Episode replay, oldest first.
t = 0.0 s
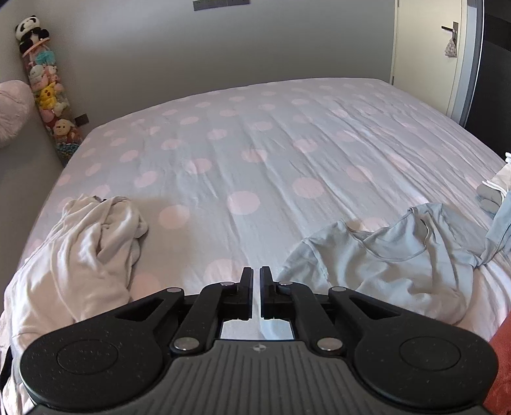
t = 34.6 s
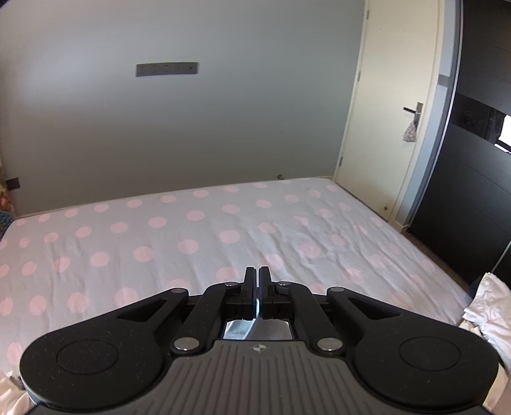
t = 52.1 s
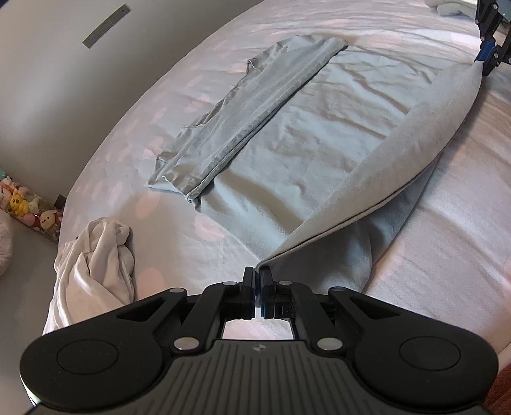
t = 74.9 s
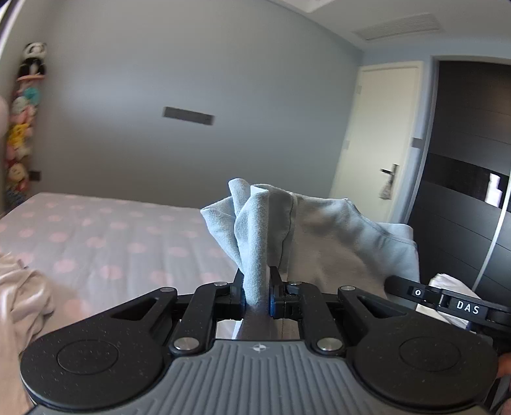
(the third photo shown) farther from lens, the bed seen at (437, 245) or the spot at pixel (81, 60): The spot at pixel (81, 60)
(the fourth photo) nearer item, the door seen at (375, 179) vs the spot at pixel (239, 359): The spot at pixel (239, 359)
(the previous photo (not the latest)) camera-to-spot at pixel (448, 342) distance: 1.8 inches
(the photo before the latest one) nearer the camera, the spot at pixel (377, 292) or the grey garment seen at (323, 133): The spot at pixel (377, 292)
